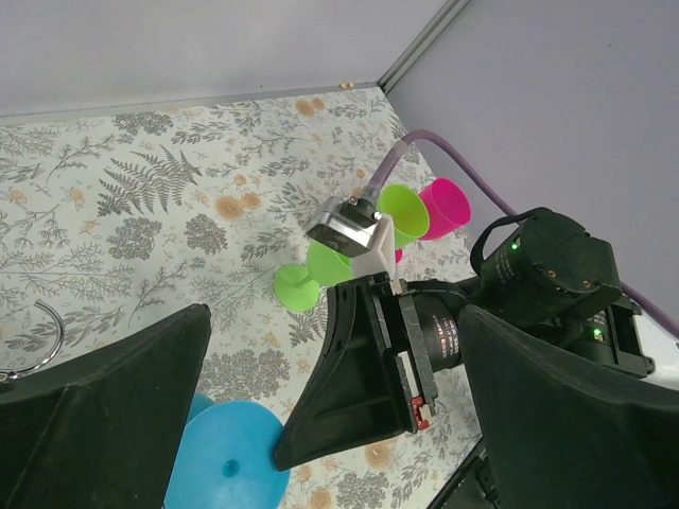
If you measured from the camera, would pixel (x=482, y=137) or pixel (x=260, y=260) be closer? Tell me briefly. Checking pixel (x=482, y=137) against pixel (x=260, y=260), the one with less depth is pixel (x=260, y=260).
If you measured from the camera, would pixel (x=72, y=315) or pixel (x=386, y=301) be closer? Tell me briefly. Checking pixel (x=72, y=315) against pixel (x=386, y=301), the one with less depth is pixel (x=386, y=301).
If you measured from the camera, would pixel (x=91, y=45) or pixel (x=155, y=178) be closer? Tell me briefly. Checking pixel (x=91, y=45) against pixel (x=155, y=178), the one with less depth is pixel (x=91, y=45).
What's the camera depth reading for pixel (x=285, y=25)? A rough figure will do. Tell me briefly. Along the camera's viewing axis, pixel (x=285, y=25) is 63 cm out.
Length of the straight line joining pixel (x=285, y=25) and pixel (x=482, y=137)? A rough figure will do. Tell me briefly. The direct distance between pixel (x=285, y=25) and pixel (x=482, y=137) works out to 48 cm.
